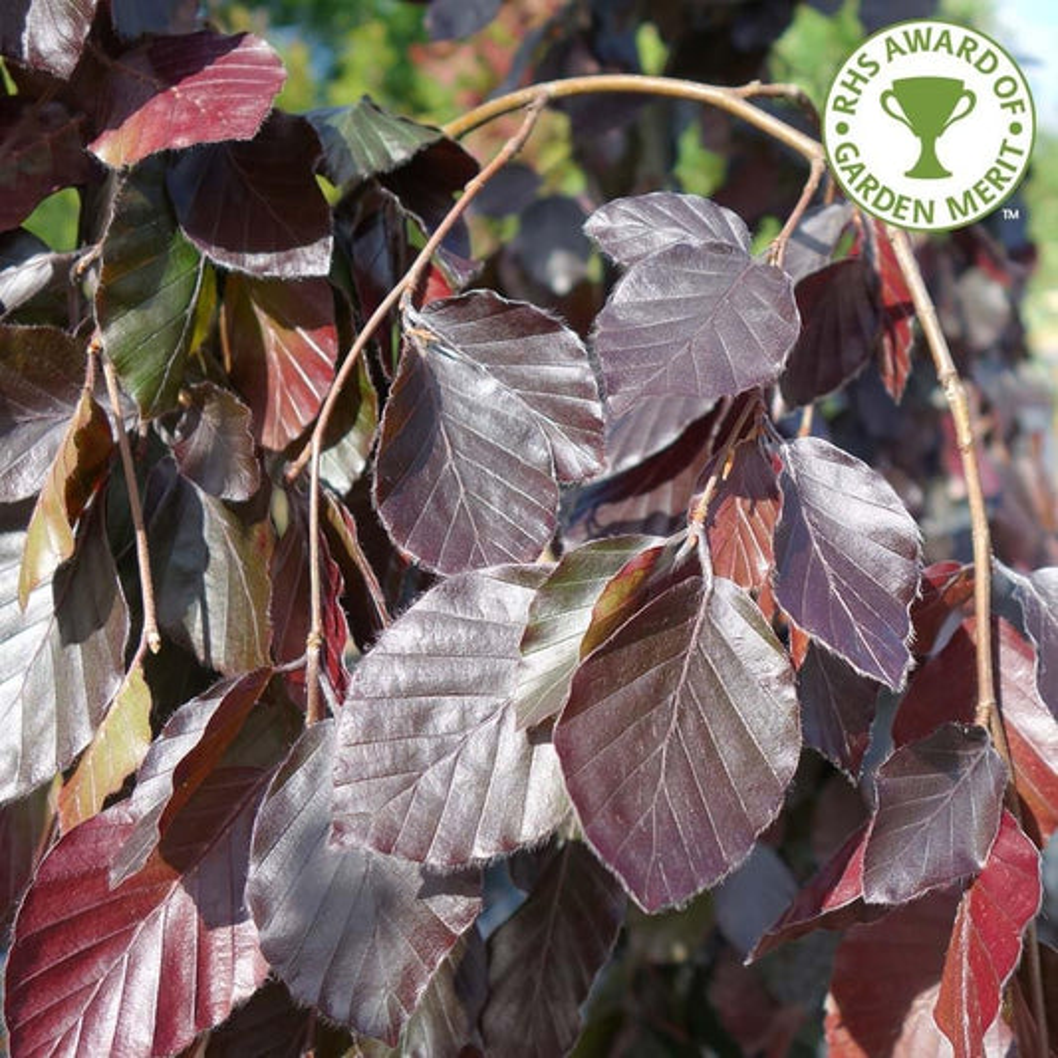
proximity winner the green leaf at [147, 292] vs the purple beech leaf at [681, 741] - The purple beech leaf.
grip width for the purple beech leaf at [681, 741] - 2.1 in.
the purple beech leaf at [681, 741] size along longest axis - 3.0 in.
